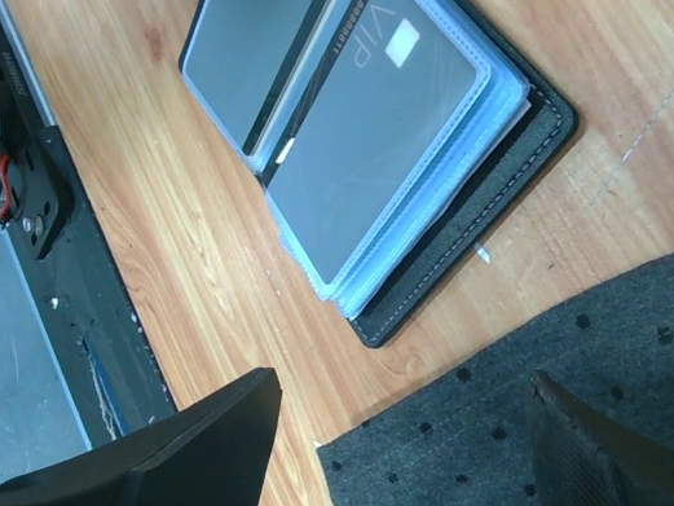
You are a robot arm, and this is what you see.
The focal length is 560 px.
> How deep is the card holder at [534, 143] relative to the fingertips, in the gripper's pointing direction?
~47 mm
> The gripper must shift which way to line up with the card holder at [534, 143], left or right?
Right
